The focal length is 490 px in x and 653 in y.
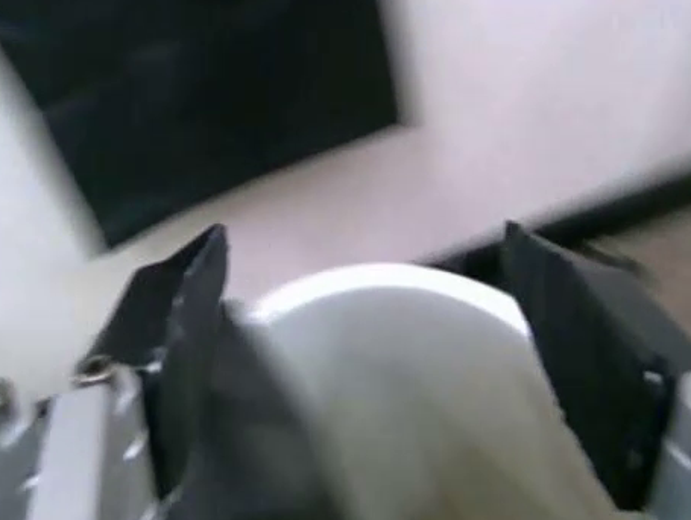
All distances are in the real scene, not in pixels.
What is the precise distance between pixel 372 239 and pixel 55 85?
0.32 m

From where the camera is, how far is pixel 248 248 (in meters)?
0.54

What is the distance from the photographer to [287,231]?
52.8 cm

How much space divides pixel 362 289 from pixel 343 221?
0.26 metres

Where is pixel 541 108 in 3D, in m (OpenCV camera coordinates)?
(0.180, -0.105, 0.467)

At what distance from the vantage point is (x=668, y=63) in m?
0.45

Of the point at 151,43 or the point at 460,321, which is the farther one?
the point at 151,43

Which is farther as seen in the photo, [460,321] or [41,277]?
[41,277]

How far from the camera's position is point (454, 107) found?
46.3 centimetres

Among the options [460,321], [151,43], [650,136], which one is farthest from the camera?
[650,136]

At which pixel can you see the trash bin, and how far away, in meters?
[401, 318], 0.279 meters

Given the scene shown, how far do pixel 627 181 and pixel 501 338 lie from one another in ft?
1.11

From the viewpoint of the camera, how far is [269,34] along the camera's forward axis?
38.4 centimetres

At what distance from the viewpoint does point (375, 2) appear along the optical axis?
37.6cm

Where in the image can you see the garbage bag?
(240,490)

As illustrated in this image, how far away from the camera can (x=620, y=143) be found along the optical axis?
0.49 metres

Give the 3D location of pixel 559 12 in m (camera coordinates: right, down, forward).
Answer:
(0.179, -0.155, 0.422)

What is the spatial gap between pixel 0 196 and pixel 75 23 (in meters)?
0.21

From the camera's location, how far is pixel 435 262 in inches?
22.13
